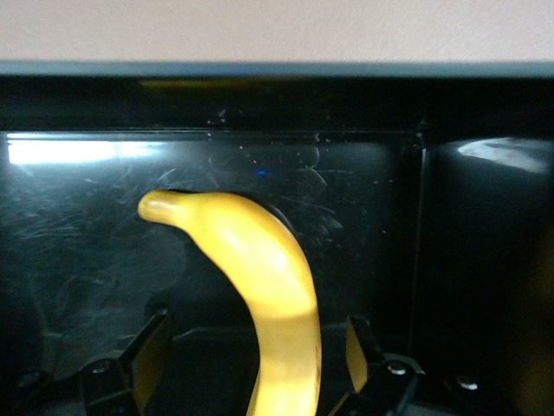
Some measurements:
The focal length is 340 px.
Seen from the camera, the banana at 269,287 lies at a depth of 0.151 metres.
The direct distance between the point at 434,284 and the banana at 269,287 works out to 0.095 metres.
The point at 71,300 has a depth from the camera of 0.198 metres.
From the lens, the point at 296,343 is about 0.154 metres away.
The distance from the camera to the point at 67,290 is 0.197 metres.
